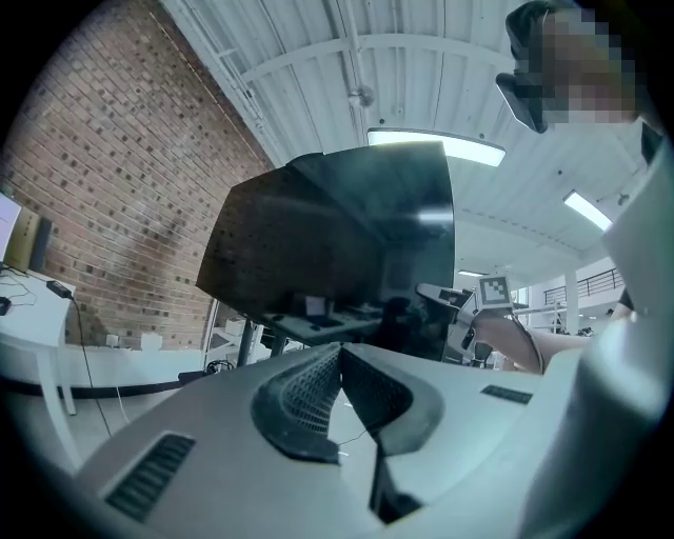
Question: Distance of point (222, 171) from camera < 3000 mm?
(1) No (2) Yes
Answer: (2)

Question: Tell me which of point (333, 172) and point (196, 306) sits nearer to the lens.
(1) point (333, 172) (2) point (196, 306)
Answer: (1)

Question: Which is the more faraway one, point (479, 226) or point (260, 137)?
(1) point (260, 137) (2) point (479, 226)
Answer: (2)

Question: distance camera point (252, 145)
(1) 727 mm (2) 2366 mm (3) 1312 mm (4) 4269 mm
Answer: (3)

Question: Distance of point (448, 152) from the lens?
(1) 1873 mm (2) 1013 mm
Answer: (2)

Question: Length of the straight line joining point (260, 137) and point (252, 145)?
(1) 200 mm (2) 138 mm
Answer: (2)

